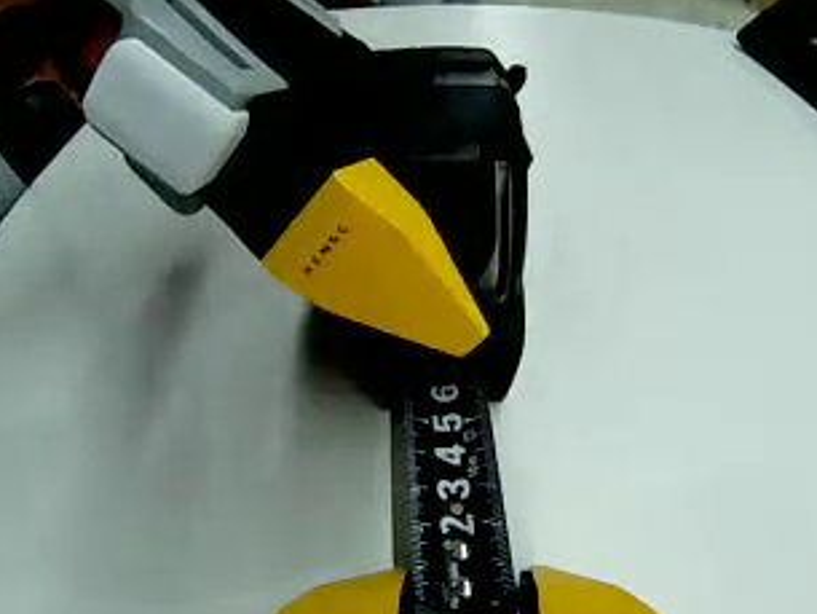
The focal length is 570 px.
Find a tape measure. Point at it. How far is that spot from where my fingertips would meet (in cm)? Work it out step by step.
Where the fingertips would meet: pixel (487, 546), depth ≈ 12.5 cm
Tape measure: pixel (448, 505), depth ≈ 12.0 cm
Ahead = object depth - fingertip depth = 12.0 - 12.5 = -0.5 cm
Right of the fingertips ≈ -0.9 cm
Down from the fingertips ≈ -1.3 cm
Total distance = √(ahead² + right² + down²) = √((-0.5)² + (-0.9)² + (-1.3)²) = 1.7 cm
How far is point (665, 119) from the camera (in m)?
0.323
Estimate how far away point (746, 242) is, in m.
0.237
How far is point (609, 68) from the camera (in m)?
0.384
